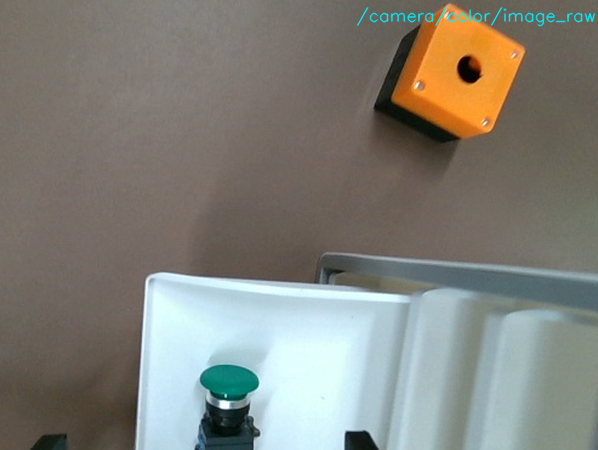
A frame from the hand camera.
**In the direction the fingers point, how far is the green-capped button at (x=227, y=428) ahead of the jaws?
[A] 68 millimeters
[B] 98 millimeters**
[B]

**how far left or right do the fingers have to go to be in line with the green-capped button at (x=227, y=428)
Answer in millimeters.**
6 millimeters right

